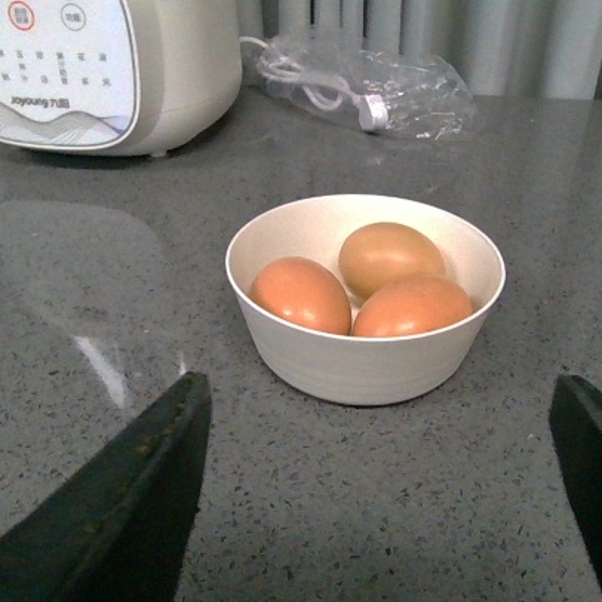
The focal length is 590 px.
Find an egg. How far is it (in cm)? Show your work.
Position in the image: (294, 288)
Edges: (259, 274), (350, 310)
Size in the image = √((350 - 259)² + (310 - 274)²) = 98 px
Physical size ≈ 4.2 cm
Depth = focal length · physical size / size in the image = 590 · 4.2 / 98 = 25.3 cm
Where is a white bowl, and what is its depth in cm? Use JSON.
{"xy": [343, 369], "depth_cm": 21.7}
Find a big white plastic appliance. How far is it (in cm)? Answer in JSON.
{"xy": [82, 12], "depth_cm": 37.3}
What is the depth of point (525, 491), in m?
0.205
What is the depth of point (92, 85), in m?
0.396
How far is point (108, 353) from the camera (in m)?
0.265
